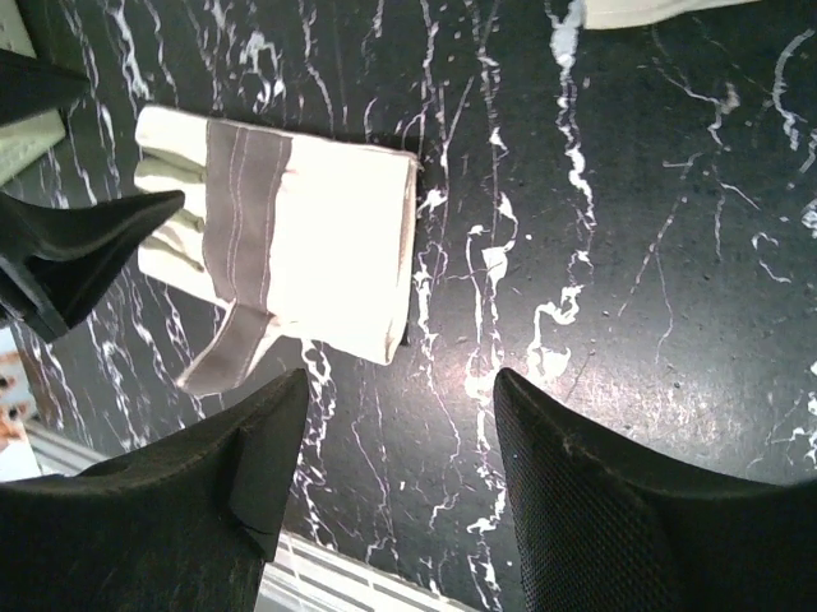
- lateral correction for the fabric at pixel <290, 235>: left
- estimated depth of the fabric at pixel <290, 235>: 0.306 m
